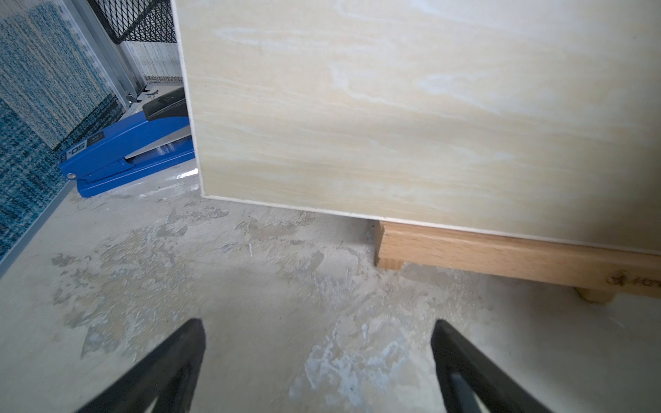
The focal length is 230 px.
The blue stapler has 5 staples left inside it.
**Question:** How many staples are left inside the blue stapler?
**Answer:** The blue stapler has 5 staples left inside it.

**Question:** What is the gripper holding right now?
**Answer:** Nothing

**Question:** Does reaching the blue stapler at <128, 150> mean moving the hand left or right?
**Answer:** Left.

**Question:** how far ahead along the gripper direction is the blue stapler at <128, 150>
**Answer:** 6.2 inches.

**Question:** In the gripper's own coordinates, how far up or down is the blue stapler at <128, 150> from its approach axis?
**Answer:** Up: 1.1 inches.

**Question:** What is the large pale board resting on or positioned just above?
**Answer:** The large pale board is above a wooden bar with small feet.

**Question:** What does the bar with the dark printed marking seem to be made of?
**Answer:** Wood

